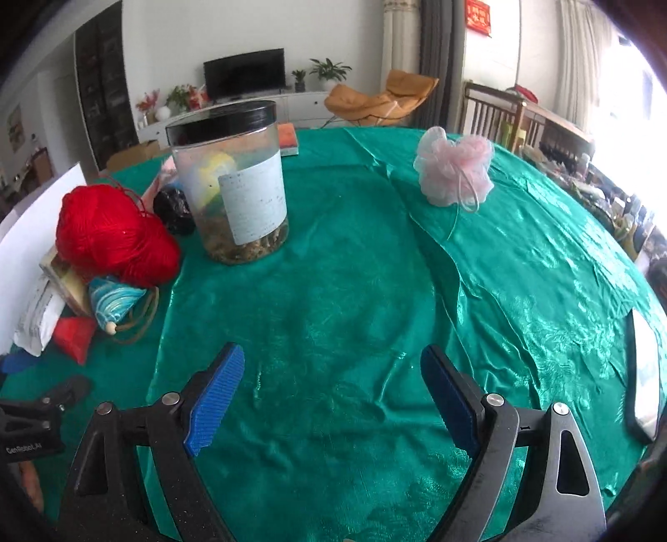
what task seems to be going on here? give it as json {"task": "unclear, possibly picking up or tidying items on a table", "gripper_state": "open and empty"}
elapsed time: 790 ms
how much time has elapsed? the elapsed time is 790 ms.
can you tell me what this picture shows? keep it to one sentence an open gripper with blue pads is over a table covered in shiny green cloth, with a clear jar, a ball of red yarn, a pink mesh pouf and other bits on it, and a living room behind.
Between the green tablecloth @ (333,292) and pixel (359,198), which is nearer the lens? Answer in a sentence. Of pixel (359,198) and the green tablecloth @ (333,292), nearest the camera position is the green tablecloth @ (333,292).
The black lid @ (226,122) — depth? Answer in a sentence. The camera is separated from the black lid @ (226,122) by 5.1 in.
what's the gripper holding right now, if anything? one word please nothing
